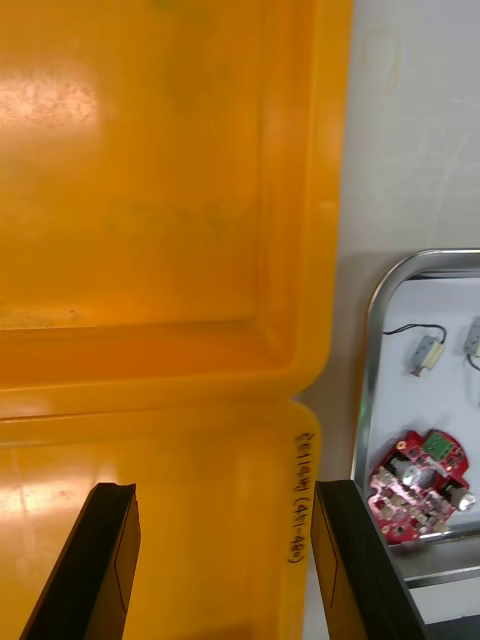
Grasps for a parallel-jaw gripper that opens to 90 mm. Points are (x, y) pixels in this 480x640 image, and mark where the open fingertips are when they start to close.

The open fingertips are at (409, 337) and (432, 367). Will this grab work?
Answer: Yes

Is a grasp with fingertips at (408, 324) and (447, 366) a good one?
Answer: Yes

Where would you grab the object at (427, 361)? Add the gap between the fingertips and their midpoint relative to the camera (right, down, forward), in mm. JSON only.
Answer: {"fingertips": [[407, 336], [436, 366]], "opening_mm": 36, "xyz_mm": [133, 29, 271]}

